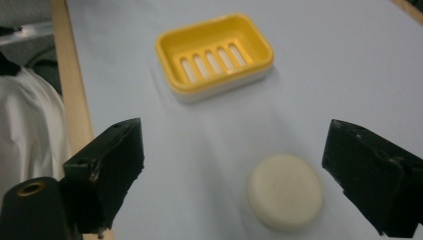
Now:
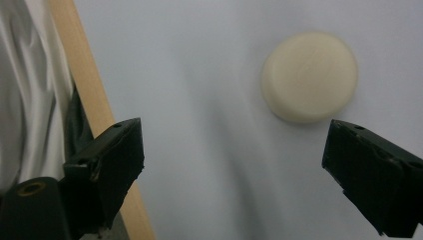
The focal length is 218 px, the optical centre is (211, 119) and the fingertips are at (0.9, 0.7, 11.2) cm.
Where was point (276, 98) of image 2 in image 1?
[262, 208]
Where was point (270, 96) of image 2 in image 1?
[257, 206]
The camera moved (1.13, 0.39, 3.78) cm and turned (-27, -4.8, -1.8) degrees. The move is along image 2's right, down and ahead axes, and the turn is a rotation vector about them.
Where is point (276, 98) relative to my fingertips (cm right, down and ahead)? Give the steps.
In image 1: (262, 208)
Lens distortion: small
Corrected for the turn = (262, 208) rotated by (27, 4.8, 1.8) degrees = (276, 103)
Shift in y = 103 - 98 = 5 px, too small to triangulate
Estimated depth ≈ 15.3 cm
Right of the camera = (x - centre x) * depth / focal length = (276 - 211) * 15.3 / 218 = 4.6 cm
Down from the camera = (y - centre y) * depth / focal length = (98 - 119) * 15.3 / 218 = -1.5 cm
Offset = (right, down, depth) - fingertips = (4.6, -1.5, 15.3) - (0.9, 0.7, 11.2) = (3.7, -2.2, 4.1) cm
Between the fingers? no
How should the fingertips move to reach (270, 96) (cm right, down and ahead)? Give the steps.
In image 1: (257, 206)
Lens distortion: small
Corrected for the turn = (257, 206) rotated by (27, 4.8, 1.8) degrees = (272, 101)
Shift in y = 101 - 96 = 5 px, too small to triangulate
Estimated depth ≈ 15.6 cm
Right of the camera = (x - centre x) * depth / focal length = (270 - 211) * 15.6 / 218 = 4.2 cm
Down from the camera = (y - centre y) * depth / focal length = (96 - 119) * 15.6 / 218 = -1.6 cm
Offset = (right, down, depth) - fingertips = (4.2, -1.6, 15.6) - (0.9, 0.7, 11.2) = (3.3, -2.3, 4.4) cm
Between the fingers? no
